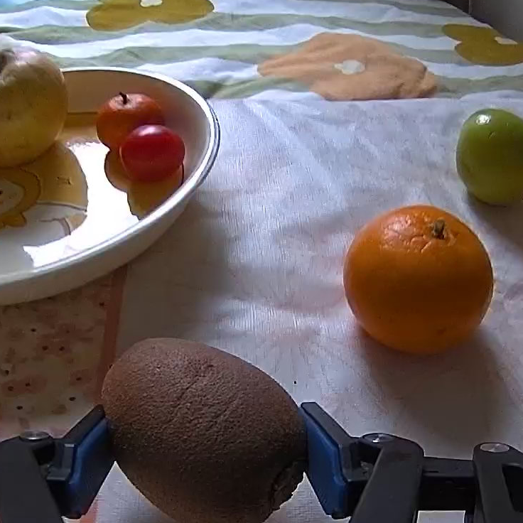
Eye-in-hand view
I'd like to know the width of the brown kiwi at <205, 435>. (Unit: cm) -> 6 centimeters
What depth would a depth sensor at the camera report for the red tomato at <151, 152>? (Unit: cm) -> 26 centimeters
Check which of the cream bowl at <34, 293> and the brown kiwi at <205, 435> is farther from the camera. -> The cream bowl
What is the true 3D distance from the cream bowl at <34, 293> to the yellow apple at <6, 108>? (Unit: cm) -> 12 centimeters
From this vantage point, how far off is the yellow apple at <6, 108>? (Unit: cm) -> 25 centimeters
